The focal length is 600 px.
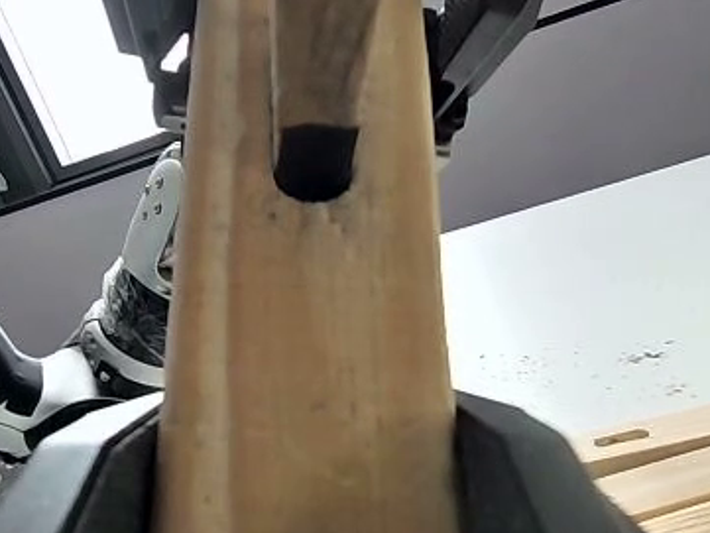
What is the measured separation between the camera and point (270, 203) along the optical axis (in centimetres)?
9.5

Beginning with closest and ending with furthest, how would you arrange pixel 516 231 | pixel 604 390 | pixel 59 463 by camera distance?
pixel 59 463 < pixel 604 390 < pixel 516 231

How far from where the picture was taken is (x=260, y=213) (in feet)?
0.310

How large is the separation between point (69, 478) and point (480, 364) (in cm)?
47.7

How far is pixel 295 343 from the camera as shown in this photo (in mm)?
86

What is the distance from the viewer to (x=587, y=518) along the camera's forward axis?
0.064m

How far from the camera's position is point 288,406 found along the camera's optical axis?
82mm

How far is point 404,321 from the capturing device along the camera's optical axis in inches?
3.56

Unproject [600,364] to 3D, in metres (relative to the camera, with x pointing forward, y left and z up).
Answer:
(0.463, -0.189, -0.076)

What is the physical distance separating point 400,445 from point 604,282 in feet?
1.860

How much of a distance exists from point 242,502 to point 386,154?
0.194ft

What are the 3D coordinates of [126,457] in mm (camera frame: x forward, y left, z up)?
(74, 30, -25)

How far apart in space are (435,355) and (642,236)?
656 mm

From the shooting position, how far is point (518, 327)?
561 millimetres

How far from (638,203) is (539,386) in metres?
0.406

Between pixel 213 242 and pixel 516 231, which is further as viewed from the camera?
pixel 516 231

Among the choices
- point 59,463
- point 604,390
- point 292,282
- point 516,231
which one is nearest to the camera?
point 59,463

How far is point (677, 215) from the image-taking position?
2.294 ft

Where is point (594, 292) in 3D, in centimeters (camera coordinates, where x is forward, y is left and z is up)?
(58.5, -22.8, -2.6)

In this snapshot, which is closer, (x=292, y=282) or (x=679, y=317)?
(x=292, y=282)

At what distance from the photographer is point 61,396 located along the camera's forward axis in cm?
36.1

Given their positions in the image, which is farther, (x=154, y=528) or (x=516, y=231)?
(x=516, y=231)

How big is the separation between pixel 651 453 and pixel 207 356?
1.053 feet
